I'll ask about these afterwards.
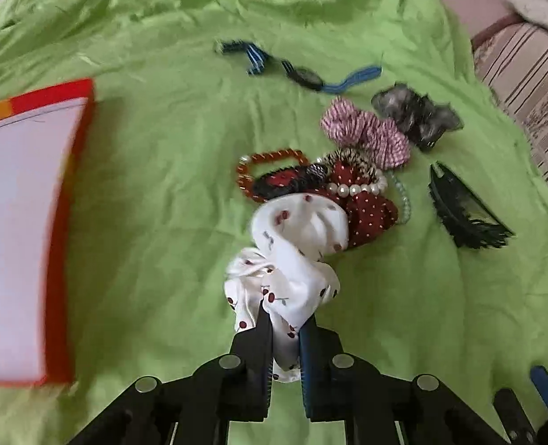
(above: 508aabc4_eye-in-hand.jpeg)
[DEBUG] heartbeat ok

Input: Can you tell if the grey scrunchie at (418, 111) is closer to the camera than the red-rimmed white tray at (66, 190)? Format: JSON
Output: {"estimate": false}
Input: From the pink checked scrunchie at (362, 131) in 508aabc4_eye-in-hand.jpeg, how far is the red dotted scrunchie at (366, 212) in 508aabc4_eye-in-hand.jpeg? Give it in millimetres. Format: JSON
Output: {"estimate_mm": 93}
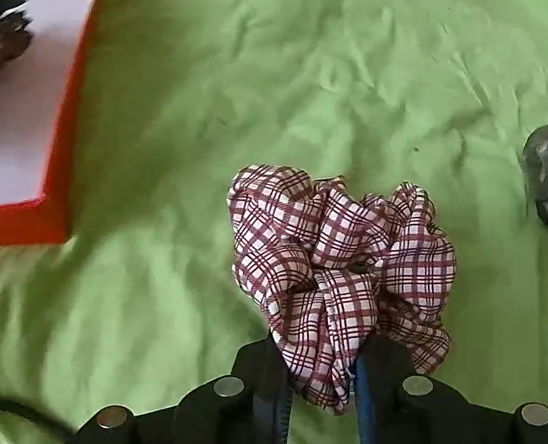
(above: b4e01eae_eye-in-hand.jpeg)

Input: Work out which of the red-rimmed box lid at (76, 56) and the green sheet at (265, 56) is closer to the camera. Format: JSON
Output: {"estimate": "red-rimmed box lid"}
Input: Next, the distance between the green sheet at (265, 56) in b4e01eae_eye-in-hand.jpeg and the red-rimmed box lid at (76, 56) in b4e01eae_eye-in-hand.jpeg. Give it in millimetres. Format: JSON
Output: {"estimate_mm": 98}
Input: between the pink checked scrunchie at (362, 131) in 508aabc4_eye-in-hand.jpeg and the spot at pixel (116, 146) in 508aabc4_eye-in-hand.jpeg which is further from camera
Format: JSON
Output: {"estimate": "pink checked scrunchie at (362, 131) in 508aabc4_eye-in-hand.jpeg"}
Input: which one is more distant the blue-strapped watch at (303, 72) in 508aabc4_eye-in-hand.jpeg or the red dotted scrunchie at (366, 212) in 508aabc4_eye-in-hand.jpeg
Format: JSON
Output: {"estimate": "blue-strapped watch"}
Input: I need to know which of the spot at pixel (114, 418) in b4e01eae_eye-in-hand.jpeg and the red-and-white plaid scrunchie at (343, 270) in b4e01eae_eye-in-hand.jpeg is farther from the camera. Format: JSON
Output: {"estimate": "red-and-white plaid scrunchie at (343, 270) in b4e01eae_eye-in-hand.jpeg"}
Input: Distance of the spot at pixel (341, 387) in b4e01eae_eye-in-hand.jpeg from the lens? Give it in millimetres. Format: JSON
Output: {"estimate_mm": 91}
